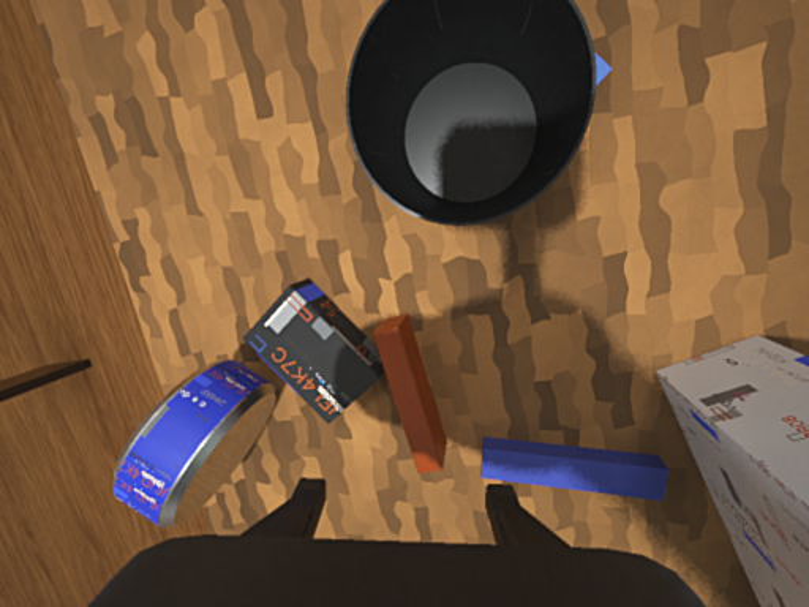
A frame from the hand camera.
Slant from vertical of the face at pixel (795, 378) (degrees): 0
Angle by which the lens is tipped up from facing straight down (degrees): 17
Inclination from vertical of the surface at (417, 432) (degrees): 90
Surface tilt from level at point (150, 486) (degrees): 7
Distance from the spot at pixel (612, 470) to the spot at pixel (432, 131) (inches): 7.9
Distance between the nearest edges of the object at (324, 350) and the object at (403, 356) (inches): 0.2
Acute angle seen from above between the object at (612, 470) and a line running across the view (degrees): 0
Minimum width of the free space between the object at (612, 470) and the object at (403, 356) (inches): 0.8
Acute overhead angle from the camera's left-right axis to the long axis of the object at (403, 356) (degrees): 73
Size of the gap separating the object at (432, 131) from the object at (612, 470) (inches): 5.1
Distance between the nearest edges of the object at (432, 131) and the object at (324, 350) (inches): 3.0
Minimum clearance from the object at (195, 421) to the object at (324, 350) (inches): 0.3
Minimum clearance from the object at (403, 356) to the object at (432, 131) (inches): 2.3
